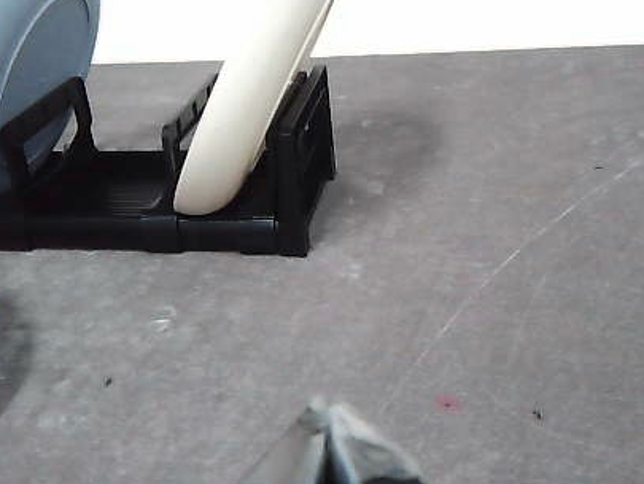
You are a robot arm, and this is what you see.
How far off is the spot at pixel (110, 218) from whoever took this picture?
approximately 44.1 centimeters

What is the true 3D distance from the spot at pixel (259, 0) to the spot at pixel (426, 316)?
approximately 17.1 centimeters

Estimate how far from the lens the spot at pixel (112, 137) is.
approximately 62.1 centimeters

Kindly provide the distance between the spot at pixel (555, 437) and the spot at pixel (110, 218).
approximately 28.8 centimeters

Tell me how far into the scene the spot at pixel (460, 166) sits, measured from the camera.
approximately 51.2 centimeters

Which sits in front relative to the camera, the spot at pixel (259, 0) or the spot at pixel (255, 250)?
the spot at pixel (259, 0)

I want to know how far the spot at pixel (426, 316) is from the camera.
approximately 36.1 centimeters

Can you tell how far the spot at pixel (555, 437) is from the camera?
approximately 28.2 centimeters

